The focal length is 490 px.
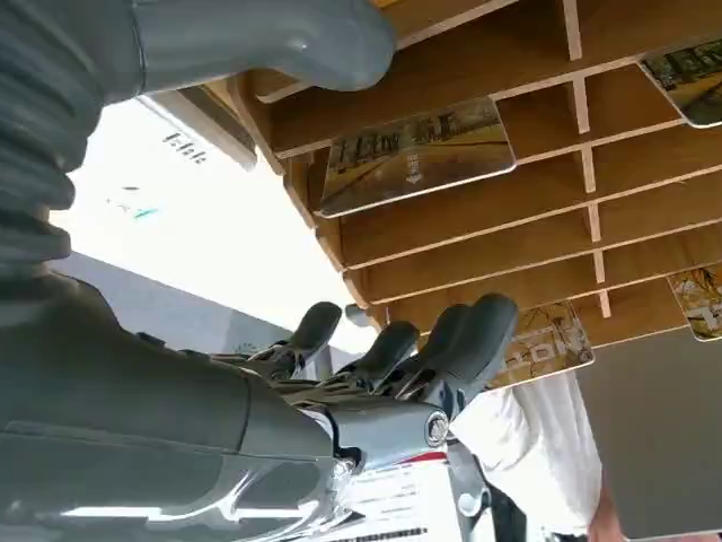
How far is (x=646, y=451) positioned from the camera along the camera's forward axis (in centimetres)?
31.1

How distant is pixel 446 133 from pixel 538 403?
1.911ft

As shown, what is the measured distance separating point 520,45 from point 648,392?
0.285 metres

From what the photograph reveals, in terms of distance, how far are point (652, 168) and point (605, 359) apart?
23.3cm

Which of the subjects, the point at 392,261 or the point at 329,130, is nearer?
the point at 329,130

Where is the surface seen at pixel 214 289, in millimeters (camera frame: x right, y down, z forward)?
(-127, 16, 441)

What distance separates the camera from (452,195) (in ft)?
0.631

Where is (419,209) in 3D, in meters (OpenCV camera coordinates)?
(0.024, -0.025, 0.196)

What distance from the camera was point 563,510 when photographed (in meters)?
0.627

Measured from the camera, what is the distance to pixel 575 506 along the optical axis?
0.621 m

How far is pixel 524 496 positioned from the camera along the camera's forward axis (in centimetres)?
63.8

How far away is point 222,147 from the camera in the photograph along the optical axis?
0.763 feet

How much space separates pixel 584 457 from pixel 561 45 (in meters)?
0.622

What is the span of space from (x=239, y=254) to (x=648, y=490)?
13.03 inches

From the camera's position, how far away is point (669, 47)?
13.0 centimetres

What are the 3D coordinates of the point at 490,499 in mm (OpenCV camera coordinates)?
(465, 821, 1706)

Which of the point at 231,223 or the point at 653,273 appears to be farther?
the point at 231,223

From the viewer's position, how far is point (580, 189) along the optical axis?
0.562 ft

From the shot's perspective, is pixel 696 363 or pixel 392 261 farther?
pixel 696 363

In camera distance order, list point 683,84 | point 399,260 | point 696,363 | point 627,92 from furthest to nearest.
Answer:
point 696,363 > point 399,260 > point 627,92 > point 683,84

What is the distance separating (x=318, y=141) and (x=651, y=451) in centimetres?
30.4

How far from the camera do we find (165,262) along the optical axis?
1.241ft

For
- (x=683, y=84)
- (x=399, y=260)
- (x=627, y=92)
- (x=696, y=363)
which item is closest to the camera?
(x=683, y=84)
